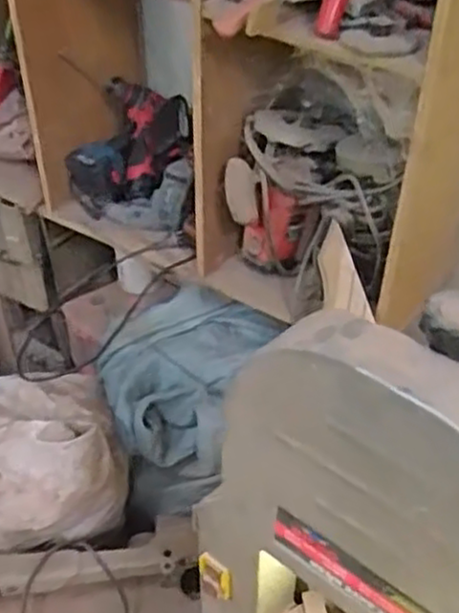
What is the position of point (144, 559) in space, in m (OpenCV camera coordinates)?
(-0.149, 0.446, 1.270)

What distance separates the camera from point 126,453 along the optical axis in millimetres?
1440

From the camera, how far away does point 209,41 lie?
109.6 cm

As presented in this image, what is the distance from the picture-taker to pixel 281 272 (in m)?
1.308

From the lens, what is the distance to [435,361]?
422 millimetres

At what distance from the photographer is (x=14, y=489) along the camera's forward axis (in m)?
1.337

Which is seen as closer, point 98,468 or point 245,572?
point 245,572

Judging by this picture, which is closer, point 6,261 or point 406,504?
point 406,504

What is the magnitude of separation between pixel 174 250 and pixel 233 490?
85.5 centimetres

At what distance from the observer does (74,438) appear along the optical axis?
4.159 feet

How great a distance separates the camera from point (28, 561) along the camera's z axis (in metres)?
1.259

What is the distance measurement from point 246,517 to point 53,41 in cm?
106.1

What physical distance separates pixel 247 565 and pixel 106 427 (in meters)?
0.856

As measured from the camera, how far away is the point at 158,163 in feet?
4.576

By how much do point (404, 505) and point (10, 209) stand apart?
1.265 metres

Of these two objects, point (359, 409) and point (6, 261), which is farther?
point (6, 261)

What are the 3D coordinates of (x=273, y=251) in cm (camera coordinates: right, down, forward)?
(7.8, -9.7, 130.1)

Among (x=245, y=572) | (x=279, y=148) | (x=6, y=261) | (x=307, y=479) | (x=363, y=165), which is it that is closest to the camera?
(x=307, y=479)

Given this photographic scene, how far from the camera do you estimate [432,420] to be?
0.388m

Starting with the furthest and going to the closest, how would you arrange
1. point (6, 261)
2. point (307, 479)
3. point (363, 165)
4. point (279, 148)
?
1. point (6, 261)
2. point (279, 148)
3. point (363, 165)
4. point (307, 479)

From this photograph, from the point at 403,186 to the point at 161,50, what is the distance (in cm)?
60.6

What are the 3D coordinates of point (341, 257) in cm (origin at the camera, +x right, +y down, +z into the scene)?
(17.1, -7.3, 110.8)

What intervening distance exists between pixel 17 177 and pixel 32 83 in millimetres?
198
